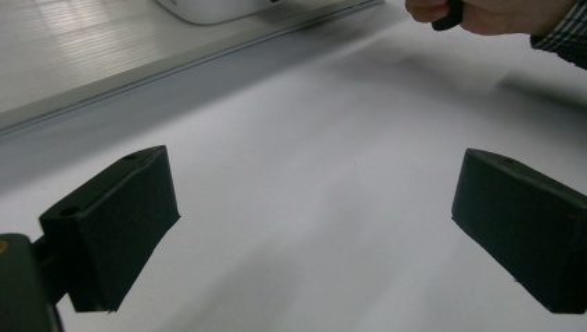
farther from lens, pixel (554, 103) or pixel (396, 284) = pixel (554, 103)
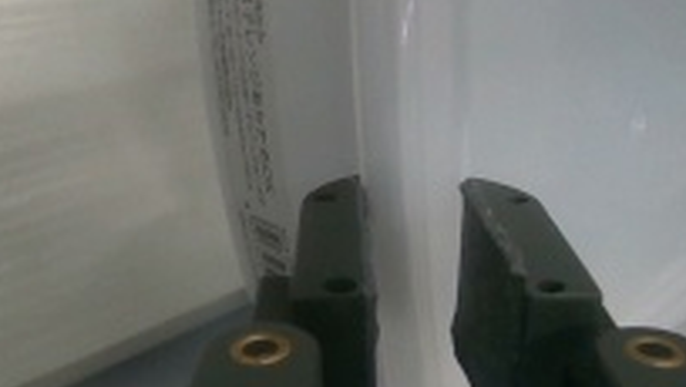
farther from lens, pixel (398, 351) or pixel (132, 166) = pixel (132, 166)
